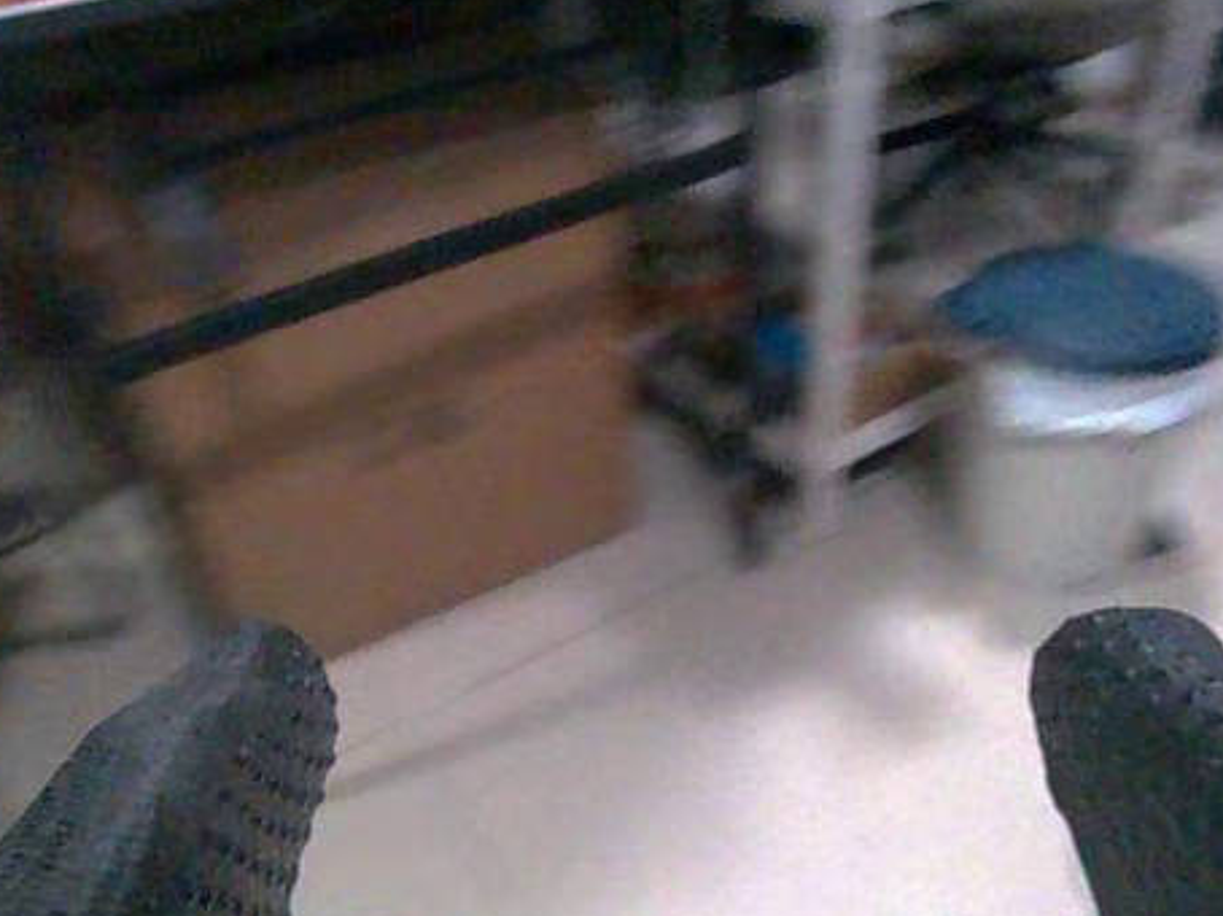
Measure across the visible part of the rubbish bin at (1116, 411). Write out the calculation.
Physical size ≈ 23.0 cm
Edges: (954, 423), (1204, 405)
Size in pixels = √((1204 - 954)² + (423 - 405)²) = 251 px
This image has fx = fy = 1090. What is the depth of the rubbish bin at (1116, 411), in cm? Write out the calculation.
Depth = focal length × physical size / size in pixels = 1090 × 23.0 / 251 = 99.9 cm
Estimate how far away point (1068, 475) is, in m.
1.028
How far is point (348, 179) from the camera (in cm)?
90.3
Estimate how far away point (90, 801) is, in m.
0.068
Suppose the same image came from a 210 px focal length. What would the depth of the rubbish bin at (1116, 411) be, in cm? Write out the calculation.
Depth = focal length × physical size / size in pixels = 210 × 23.0 / 251 = 19.2 cm
